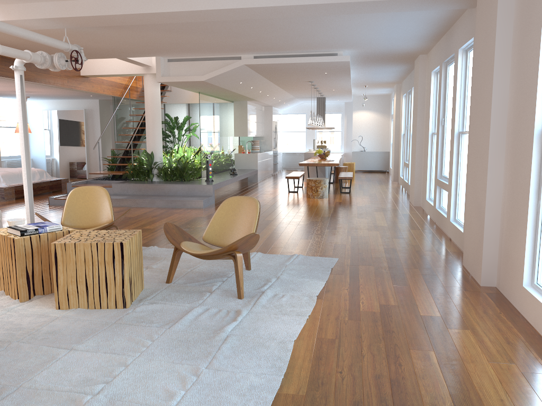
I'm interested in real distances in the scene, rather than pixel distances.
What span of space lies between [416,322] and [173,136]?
11.1m

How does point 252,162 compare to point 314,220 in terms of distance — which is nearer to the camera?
point 314,220

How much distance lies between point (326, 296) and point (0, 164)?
11.7m

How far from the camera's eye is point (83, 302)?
3541 mm

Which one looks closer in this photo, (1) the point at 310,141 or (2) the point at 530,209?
(2) the point at 530,209

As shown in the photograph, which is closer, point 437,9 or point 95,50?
point 437,9

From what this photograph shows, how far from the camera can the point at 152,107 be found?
9692 mm

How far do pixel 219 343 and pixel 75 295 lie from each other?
4.29 ft

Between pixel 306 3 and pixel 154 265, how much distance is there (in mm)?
3065

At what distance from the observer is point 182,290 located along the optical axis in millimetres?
3972

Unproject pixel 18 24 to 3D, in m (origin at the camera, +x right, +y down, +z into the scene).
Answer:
(-2.98, -2.12, 5.55)

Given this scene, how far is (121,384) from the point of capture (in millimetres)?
2466

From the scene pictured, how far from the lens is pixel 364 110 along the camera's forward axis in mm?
16909

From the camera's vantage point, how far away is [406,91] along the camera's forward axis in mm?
11426

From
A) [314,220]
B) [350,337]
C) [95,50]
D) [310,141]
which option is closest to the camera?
[350,337]

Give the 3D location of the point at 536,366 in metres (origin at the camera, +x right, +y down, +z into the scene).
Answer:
(1.50, 0.92, 2.65)

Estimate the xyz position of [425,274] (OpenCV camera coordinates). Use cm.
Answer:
(146, 67, 442)

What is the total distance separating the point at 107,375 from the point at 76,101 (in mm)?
12407

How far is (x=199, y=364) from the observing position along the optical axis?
265 centimetres

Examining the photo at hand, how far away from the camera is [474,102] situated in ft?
14.4

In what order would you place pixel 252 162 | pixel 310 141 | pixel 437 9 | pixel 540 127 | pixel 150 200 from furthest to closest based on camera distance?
pixel 310 141 → pixel 252 162 → pixel 150 200 → pixel 437 9 → pixel 540 127

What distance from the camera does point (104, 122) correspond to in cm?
1358

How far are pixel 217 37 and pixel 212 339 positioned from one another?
4969 mm
